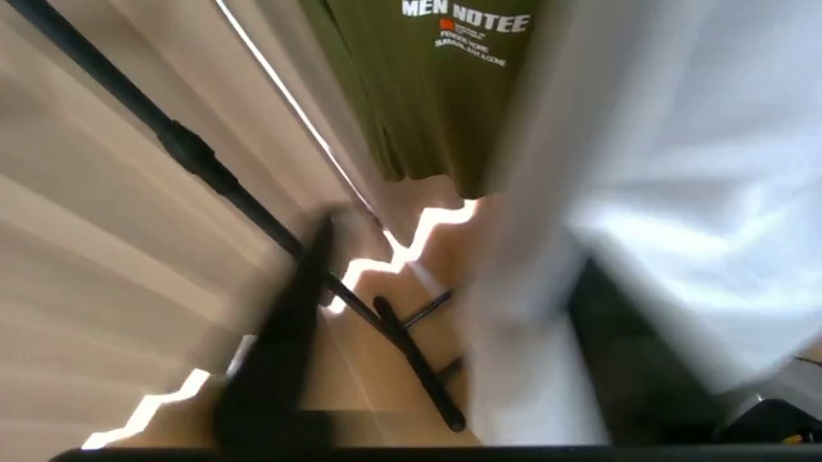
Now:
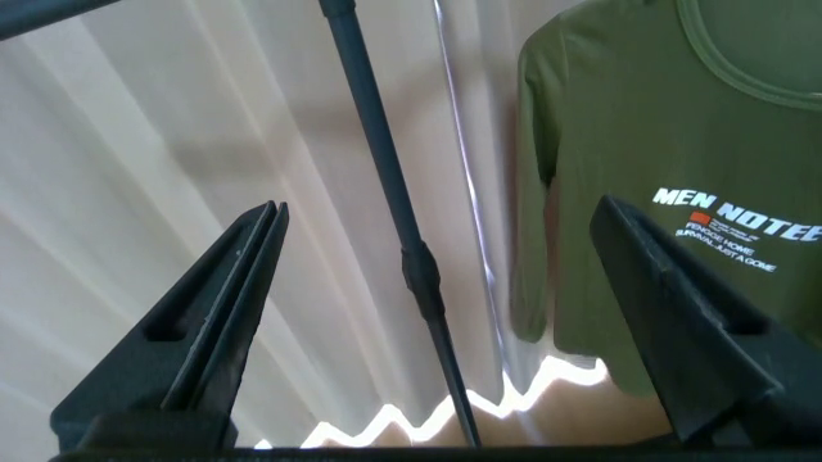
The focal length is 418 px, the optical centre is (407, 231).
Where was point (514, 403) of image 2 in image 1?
[404, 257]
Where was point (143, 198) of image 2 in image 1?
out of view
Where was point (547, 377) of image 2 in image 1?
[428, 226]
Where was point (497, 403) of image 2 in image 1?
[389, 261]
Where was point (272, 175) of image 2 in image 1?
[35, 101]
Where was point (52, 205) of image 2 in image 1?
out of view
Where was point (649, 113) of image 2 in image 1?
out of view
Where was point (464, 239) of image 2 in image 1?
[282, 117]
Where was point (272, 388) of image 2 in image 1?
[173, 317]
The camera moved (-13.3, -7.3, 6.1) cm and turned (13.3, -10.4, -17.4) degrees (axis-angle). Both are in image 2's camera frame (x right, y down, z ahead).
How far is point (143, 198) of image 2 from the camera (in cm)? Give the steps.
In image 1: out of view, so can't triangulate
Estimated depth ≈ 57.6 cm
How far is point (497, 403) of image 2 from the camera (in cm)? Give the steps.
In image 1: (389, 261)
Lens distortion: small
With the camera's turn undone = (389, 261) rotated by (-13.3, 10.4, 17.4) degrees = (441, 366)
Shift in x = 441 - 497 = -56 px
Pixels from centre = 441 - 407 = 34 px
Depth = (focal length * move right - pixels from centre * move ahead) / shift = (418 * (-13.3) - 34 * 6.1) / (-56) = (-5559.4 - 207.4) / (-56) = -5766.8 / (-56) = 103.0 cm
